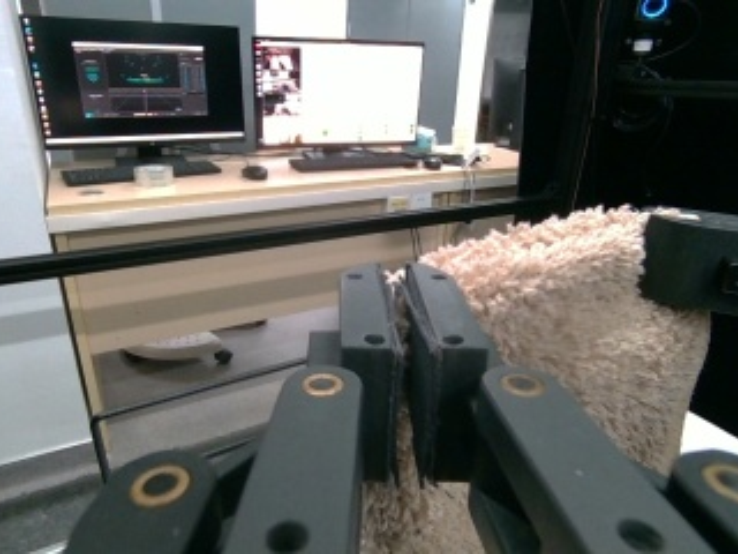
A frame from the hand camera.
how much further is the surface at column 679, row 176 than the surface at column 51, row 525 from the cam
Measure in feet. 0.8
Give the depth of the surface at column 492, row 183 relative to the camera. Measure in feet. 5.8
From the camera, how far is the surface at column 718, row 405 in feet? 4.7
How far away does the surface at column 660, row 86 sit from the point where this was shot in feet? 4.3
Based on this photo, what's the distance between the surface at column 679, row 176 and the surface at column 492, row 183 in feet? 1.8
What's the depth to the surface at column 598, row 109 in feet? 4.6
What distance separates the surface at column 215, row 139 from the camera in feet? 5.4
